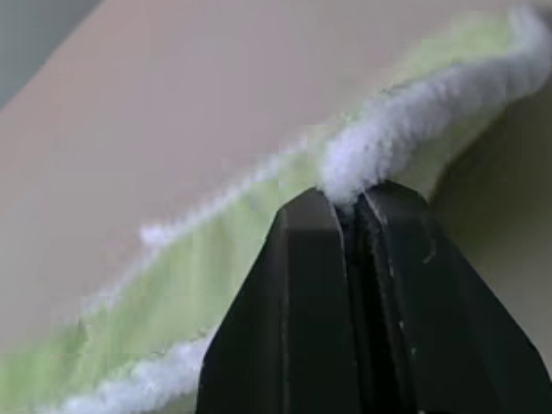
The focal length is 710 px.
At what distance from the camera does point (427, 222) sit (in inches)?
3.13

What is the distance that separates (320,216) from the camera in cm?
8.2

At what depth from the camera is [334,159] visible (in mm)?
92

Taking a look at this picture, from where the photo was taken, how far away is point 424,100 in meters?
0.104

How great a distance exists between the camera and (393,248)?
0.074 metres

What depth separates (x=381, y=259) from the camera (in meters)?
0.074

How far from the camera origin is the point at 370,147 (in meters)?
0.092

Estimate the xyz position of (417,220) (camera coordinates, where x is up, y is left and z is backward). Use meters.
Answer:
(-0.001, -0.016, -0.080)

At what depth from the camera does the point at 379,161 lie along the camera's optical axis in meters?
0.091

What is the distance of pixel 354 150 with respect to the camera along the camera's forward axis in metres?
0.091
